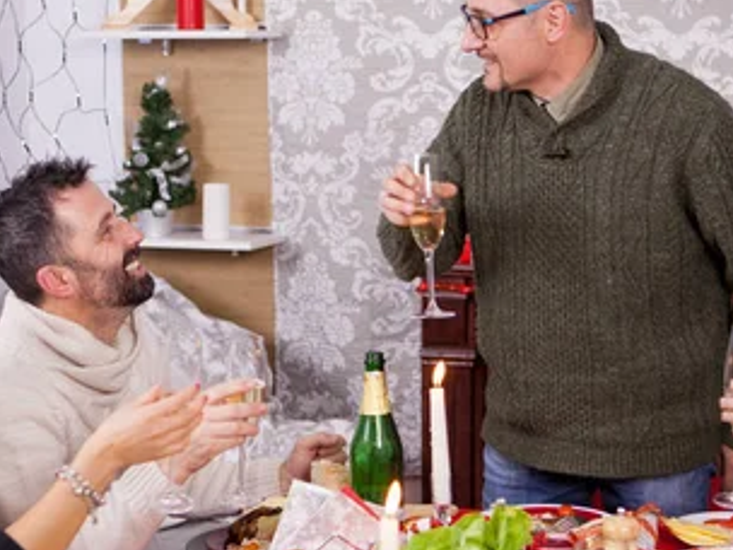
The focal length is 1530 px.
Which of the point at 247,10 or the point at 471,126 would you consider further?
the point at 247,10

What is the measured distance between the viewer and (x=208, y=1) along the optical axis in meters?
4.99

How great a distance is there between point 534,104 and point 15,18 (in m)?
2.77

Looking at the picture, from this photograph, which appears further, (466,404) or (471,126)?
(466,404)

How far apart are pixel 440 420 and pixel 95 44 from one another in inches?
131

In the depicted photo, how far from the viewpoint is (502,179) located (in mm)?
2925

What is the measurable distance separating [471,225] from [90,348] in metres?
0.82

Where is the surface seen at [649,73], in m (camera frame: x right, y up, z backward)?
(0.54, 0.38, -2.87)

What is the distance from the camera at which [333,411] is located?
5251 mm

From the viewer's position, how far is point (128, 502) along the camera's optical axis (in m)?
2.31

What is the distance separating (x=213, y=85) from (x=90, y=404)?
2730mm

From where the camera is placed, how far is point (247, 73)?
16.9 feet

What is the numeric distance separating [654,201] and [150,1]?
259cm

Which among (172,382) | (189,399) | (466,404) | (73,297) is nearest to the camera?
(189,399)

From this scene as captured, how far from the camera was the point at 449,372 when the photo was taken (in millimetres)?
4598

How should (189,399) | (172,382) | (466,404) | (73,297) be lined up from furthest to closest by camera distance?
(466,404) → (172,382) → (73,297) → (189,399)

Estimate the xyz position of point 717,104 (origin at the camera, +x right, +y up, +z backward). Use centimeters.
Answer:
(66, 32, -285)

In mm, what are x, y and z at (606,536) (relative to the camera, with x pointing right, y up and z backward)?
(304, -331, -1939)

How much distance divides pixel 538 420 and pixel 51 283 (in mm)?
950

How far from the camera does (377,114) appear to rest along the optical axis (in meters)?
5.04

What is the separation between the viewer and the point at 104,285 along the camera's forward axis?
2608 millimetres

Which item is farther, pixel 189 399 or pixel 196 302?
pixel 196 302

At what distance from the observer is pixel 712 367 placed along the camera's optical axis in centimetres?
287
